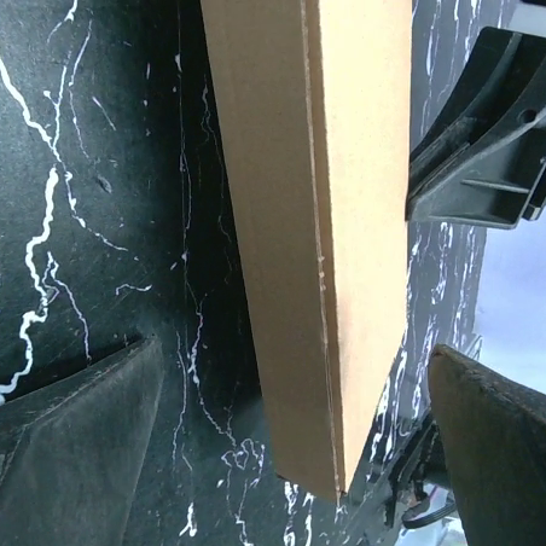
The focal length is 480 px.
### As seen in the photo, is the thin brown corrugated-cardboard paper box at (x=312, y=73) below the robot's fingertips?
No.

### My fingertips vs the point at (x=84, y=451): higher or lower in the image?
Higher.

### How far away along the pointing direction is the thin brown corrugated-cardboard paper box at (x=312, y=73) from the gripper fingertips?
31 mm.

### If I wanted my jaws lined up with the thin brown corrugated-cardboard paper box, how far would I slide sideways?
Right 5 mm.

